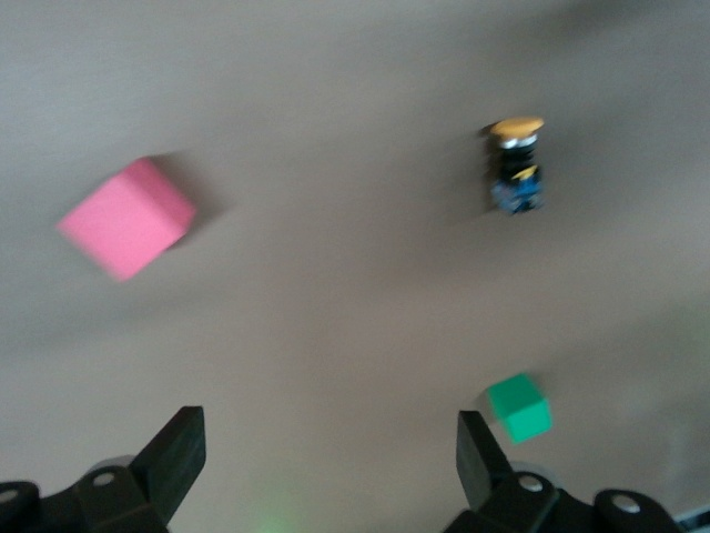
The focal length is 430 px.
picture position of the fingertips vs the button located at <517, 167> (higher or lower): lower
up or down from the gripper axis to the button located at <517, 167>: up
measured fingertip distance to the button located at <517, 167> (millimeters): 301
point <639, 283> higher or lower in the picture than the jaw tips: higher
